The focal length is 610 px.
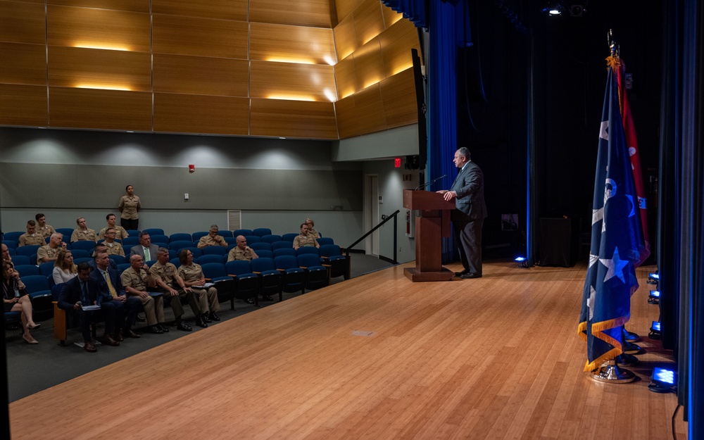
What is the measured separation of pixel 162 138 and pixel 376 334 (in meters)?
9.84

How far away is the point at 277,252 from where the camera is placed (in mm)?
9578

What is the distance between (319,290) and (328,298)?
22.5 inches

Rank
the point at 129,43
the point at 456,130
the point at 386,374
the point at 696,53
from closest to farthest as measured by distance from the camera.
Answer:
the point at 696,53
the point at 386,374
the point at 456,130
the point at 129,43

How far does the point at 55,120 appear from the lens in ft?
40.3

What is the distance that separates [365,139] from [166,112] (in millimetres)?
4205

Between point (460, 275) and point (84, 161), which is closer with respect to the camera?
point (460, 275)

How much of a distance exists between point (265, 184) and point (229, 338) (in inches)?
362

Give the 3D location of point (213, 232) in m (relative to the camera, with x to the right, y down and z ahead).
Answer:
(-2.34, 0.21, 10.30)

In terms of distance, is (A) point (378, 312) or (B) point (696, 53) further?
(A) point (378, 312)

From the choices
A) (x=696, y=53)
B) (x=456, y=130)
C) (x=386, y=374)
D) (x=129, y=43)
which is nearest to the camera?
(x=696, y=53)

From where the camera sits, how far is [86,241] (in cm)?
998

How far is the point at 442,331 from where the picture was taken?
5258 mm

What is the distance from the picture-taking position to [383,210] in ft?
44.2

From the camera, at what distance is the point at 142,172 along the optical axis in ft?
44.0

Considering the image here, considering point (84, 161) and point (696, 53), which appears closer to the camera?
point (696, 53)

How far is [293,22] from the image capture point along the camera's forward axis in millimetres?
13461

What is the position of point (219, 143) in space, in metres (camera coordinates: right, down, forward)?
(-3.03, -1.73, 13.90)

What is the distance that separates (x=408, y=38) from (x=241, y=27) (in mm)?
4530

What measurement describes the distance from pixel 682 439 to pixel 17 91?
12.7 m

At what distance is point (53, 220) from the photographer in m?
13.1

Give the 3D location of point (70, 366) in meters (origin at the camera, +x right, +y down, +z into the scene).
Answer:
(-2.65, 1.38, 5.73)

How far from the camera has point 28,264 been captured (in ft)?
28.5
